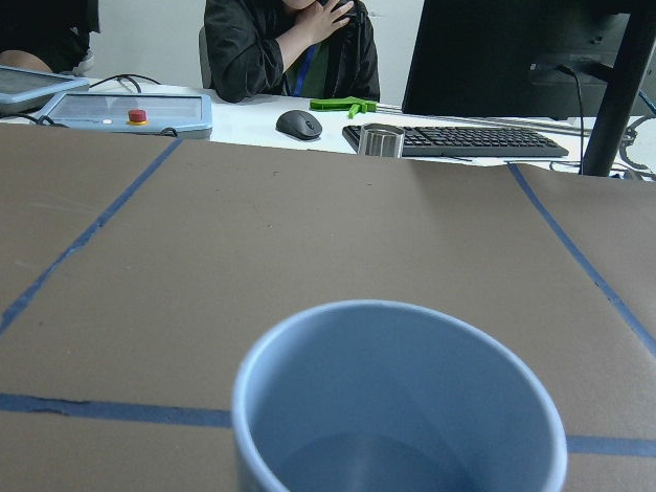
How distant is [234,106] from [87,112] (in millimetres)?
331

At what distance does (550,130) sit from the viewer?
112.2 cm

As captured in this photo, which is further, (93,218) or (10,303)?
(93,218)

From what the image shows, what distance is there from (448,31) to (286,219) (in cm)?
34.2

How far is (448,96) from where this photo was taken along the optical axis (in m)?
0.637

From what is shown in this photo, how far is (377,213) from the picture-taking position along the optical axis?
455 millimetres

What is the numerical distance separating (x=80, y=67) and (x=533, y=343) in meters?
1.642

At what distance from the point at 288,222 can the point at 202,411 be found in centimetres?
21.2

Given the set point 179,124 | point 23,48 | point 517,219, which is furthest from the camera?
point 23,48

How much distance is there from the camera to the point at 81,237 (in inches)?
14.63

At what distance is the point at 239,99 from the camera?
1125 mm

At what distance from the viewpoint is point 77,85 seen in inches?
39.84

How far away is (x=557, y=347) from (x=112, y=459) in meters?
0.260

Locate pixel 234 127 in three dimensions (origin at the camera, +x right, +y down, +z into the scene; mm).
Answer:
(-187, -238, 972)

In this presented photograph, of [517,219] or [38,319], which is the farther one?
[517,219]

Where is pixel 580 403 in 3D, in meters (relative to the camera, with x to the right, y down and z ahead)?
(0.139, 0.087, 0.266)

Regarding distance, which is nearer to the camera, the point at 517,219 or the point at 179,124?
the point at 517,219

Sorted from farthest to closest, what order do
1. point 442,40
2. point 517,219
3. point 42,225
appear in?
point 442,40 > point 517,219 > point 42,225

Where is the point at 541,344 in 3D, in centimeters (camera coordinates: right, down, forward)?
(13.6, 6.3, 30.7)

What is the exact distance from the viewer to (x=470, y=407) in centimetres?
14.7

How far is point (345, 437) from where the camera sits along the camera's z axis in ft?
0.561

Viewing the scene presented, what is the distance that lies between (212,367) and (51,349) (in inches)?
3.53

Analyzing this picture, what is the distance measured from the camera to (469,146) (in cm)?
93.7
